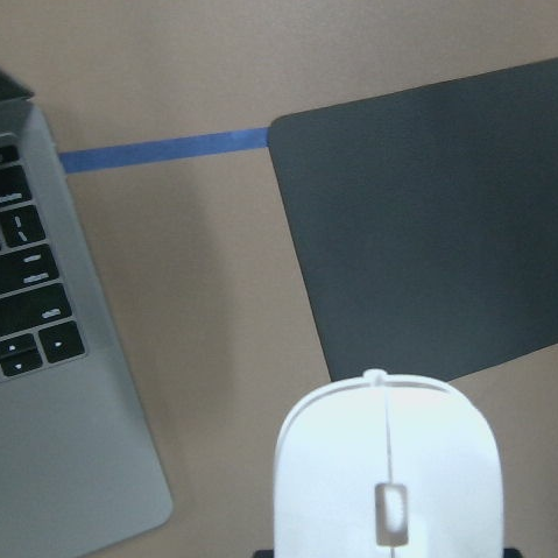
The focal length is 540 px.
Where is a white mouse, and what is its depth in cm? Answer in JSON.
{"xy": [387, 459], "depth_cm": 12.7}
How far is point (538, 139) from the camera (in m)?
0.316
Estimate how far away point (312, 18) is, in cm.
28.0
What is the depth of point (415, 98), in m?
0.296
